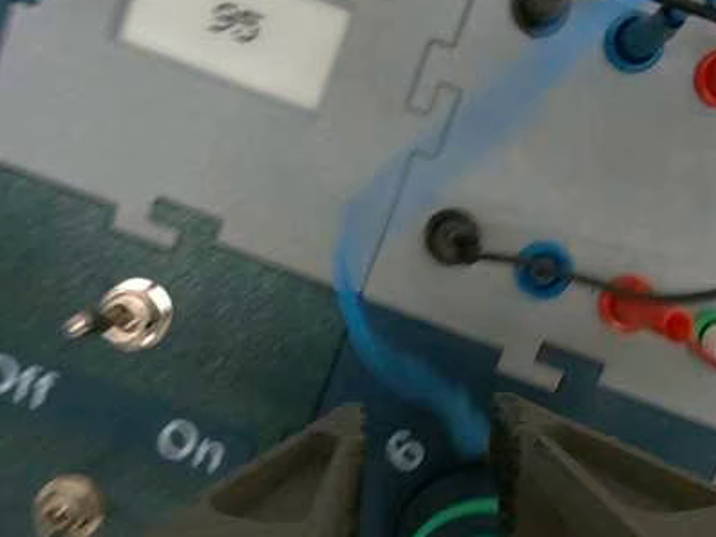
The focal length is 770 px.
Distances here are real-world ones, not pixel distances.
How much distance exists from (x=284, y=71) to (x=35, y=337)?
8.8 cm

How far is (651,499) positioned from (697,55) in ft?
0.395

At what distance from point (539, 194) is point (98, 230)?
0.105m

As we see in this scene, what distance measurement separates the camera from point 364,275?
0.184 meters

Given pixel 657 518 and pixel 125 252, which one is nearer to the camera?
pixel 657 518

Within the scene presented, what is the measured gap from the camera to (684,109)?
0.579 ft

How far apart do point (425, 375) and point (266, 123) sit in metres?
0.071

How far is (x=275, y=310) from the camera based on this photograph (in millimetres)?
185

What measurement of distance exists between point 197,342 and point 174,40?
0.071m

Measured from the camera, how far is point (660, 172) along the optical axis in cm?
17.8

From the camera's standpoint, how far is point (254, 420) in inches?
7.43

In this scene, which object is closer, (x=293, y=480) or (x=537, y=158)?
(x=293, y=480)

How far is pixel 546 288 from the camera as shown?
181 mm

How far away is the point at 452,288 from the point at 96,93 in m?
0.095

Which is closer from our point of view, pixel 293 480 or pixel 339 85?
pixel 293 480

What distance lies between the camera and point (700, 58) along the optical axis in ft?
0.574

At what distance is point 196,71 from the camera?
0.180m

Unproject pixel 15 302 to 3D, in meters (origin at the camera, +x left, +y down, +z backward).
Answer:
(0.083, 0.009, -0.188)

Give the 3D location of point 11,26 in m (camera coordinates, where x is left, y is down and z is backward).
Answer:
(0.080, -0.056, -0.180)

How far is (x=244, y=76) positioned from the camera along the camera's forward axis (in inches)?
7.09

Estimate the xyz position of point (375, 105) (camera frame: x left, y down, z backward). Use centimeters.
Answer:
(-0.4, -3.8, -17.9)
